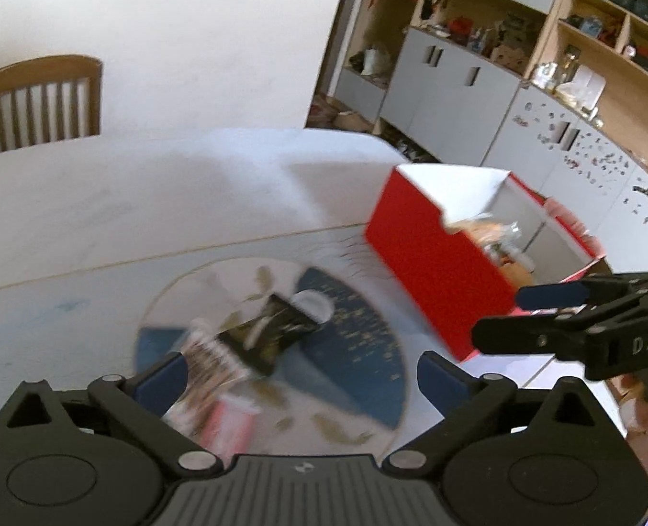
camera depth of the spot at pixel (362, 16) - 2536 mm
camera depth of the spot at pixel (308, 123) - 2615 mm
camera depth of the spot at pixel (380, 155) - 655 mm
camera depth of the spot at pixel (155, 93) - 1005 mm
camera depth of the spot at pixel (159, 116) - 1071 mm
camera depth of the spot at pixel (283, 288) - 352 mm
